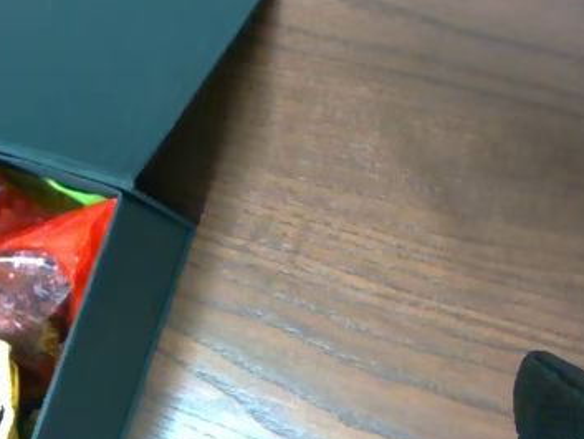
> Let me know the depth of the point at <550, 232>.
26.1 centimetres.
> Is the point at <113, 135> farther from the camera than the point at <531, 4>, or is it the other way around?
The point at <531, 4>.
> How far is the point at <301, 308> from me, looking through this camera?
27.3 centimetres.
